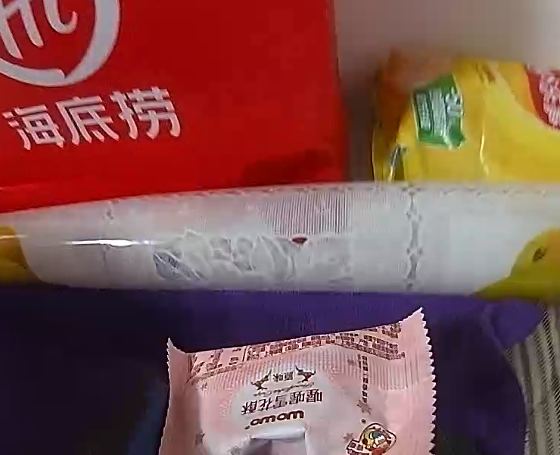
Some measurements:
sensor-to-pink snack packet seen at (x=300, y=406) distance: 9.9 centimeters.
yellow chip bag (x, y): (x=504, y=126)
which farther the long white roll seen at (x=345, y=240) vs the spot at pixel (x=145, y=439): The long white roll seen at (x=345, y=240).
